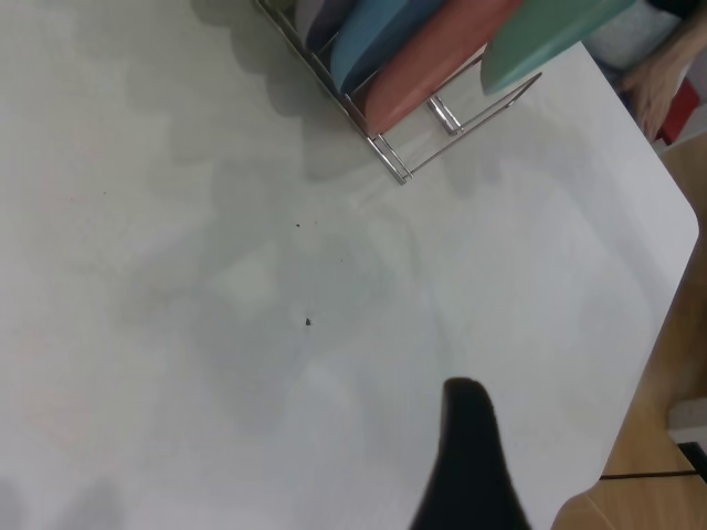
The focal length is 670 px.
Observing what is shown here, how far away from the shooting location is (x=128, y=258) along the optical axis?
373 millimetres

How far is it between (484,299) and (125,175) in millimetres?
285

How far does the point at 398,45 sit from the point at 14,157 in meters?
0.22

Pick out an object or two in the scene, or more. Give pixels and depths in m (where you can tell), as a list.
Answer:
- rack (408, 155): 0.532 m
- green plate (542, 34)
- salmon-pink plate (430, 54): 0.368 m

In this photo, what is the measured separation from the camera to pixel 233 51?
1.512 ft

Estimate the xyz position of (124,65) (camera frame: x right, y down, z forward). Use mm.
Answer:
(-141, -124, 408)

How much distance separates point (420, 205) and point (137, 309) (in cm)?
24.0

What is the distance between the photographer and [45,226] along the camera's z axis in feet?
1.16

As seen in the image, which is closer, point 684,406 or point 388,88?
point 388,88

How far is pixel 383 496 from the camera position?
42.3 centimetres

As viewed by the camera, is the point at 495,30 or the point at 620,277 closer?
the point at 495,30

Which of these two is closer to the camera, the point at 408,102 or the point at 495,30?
the point at 495,30

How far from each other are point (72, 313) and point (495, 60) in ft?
0.84

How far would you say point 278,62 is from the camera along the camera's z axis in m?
0.48

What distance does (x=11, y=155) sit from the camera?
35.3 centimetres

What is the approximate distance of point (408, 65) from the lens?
38.3cm

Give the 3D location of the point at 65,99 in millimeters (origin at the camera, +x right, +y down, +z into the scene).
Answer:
(-164, -96, 379)

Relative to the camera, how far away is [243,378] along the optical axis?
15.43 inches
